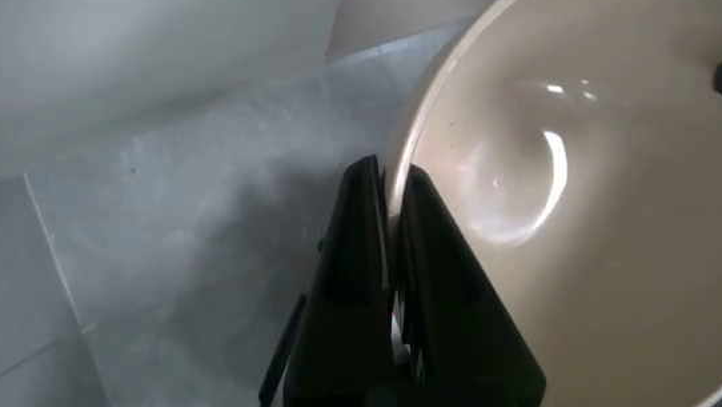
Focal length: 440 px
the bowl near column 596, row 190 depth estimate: 175 millimetres
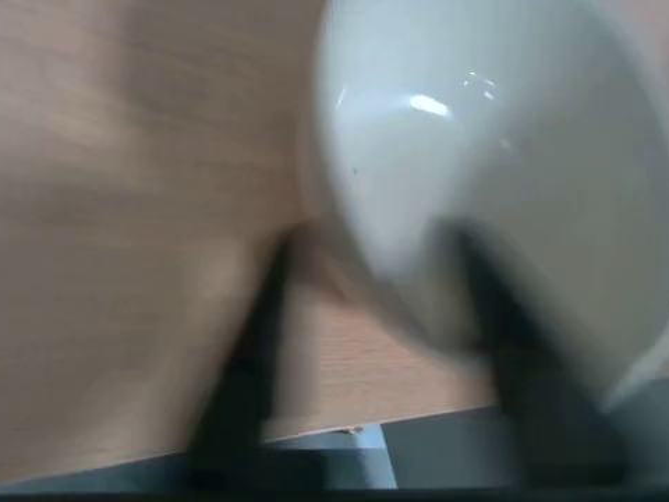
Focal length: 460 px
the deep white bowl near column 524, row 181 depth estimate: 157 millimetres
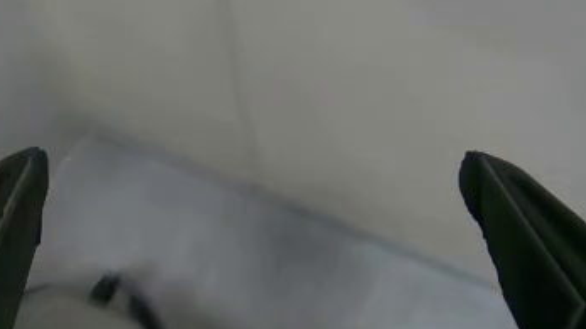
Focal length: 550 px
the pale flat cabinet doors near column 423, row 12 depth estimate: 466 millimetres
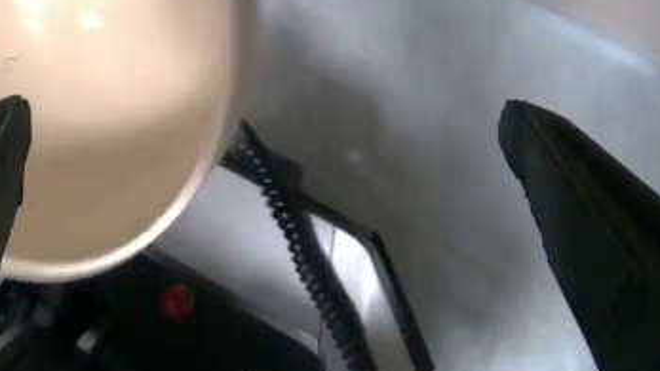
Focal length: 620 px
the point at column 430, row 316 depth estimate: 758 millimetres
